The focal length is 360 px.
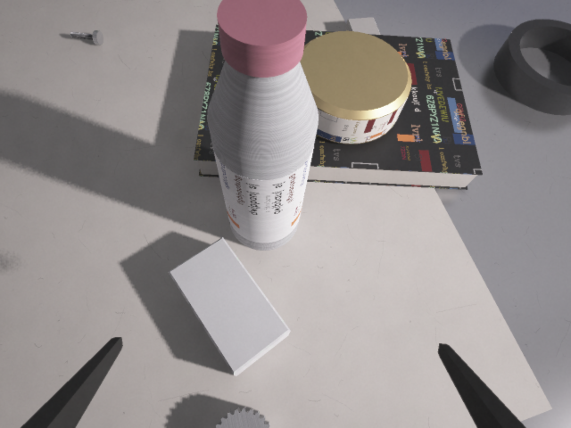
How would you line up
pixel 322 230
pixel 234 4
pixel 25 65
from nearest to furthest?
pixel 234 4, pixel 322 230, pixel 25 65

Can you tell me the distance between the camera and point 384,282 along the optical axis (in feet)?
0.82

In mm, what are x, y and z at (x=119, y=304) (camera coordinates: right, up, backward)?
(-107, -58, -235)

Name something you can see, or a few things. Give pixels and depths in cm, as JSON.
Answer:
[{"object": "bolt", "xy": [95, 37], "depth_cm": 32.4}, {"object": "can", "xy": [355, 86], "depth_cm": 24.9}, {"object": "block", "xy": [229, 305], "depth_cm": 21.4}, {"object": "bottle", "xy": [262, 119], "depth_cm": 14.1}]

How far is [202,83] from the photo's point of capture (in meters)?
0.32

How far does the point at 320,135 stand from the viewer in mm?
266

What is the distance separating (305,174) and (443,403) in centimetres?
16.2

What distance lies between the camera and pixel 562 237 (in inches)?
10.74

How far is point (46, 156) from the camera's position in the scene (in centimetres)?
28.0

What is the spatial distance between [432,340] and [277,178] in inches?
6.04

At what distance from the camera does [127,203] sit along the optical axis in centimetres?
26.6

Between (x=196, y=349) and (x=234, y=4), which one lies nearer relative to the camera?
(x=234, y=4)

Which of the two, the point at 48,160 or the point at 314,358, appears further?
the point at 48,160

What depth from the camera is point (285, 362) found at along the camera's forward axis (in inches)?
8.84

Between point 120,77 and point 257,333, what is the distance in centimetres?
25.3

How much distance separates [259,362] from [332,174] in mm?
141

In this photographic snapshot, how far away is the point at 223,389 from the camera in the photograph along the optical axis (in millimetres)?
216

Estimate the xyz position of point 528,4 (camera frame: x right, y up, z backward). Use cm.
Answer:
(26.3, 22.6, -39.3)
